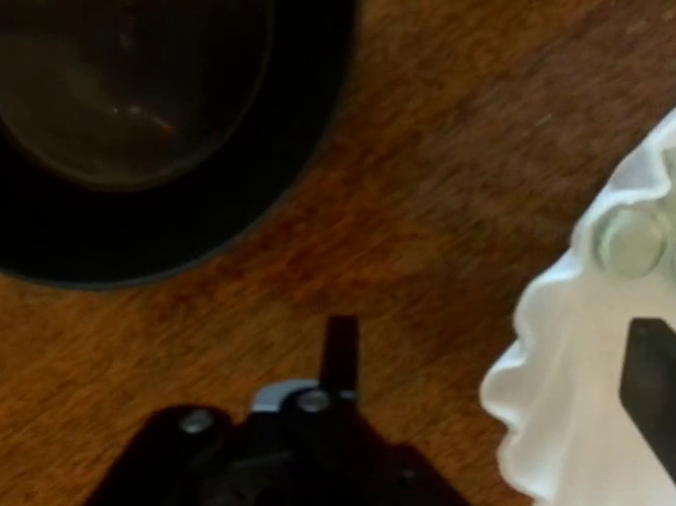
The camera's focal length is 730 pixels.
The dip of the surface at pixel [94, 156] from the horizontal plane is 2 deg.
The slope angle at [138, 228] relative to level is 77 deg.
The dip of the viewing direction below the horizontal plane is 70 deg.
